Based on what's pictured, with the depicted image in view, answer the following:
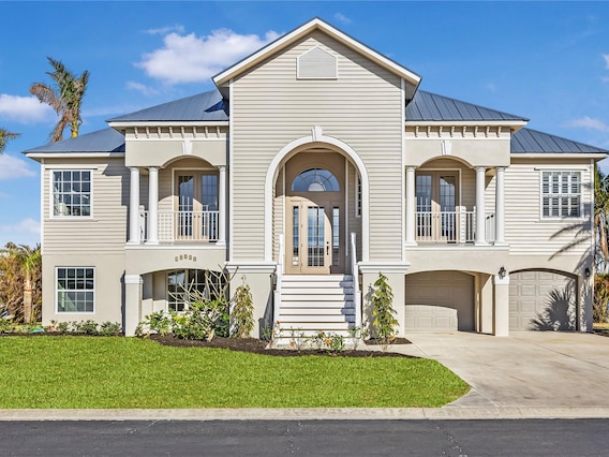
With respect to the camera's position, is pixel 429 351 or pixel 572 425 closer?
pixel 572 425

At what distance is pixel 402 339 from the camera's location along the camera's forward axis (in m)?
14.9

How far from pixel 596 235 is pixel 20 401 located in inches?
763

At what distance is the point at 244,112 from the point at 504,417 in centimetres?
1095

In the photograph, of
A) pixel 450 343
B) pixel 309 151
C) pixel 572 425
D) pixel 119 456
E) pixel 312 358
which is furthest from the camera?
pixel 309 151

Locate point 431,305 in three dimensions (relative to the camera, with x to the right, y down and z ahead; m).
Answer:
(4.07, 2.45, 17.71)

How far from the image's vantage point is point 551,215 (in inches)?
704

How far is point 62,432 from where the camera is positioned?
24.2 ft

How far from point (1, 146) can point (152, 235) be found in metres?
8.65

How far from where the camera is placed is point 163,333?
15077 millimetres

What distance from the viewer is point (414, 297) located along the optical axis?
1772 centimetres

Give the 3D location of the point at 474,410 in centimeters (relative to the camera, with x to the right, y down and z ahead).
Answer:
(254, 271, 824)

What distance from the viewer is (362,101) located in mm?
15843

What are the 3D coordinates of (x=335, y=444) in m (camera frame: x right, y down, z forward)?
(0.37, 2.64, 6.80)

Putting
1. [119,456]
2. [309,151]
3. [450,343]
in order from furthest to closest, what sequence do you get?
[309,151]
[450,343]
[119,456]

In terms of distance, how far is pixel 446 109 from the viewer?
56.0 feet

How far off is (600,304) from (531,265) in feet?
16.2

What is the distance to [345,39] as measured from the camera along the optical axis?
51.0 ft

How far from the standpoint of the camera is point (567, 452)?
21.5 feet

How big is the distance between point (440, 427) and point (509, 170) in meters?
12.3

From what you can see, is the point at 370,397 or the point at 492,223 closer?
the point at 370,397

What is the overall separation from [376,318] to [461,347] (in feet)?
7.45

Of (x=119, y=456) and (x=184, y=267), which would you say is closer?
(x=119, y=456)
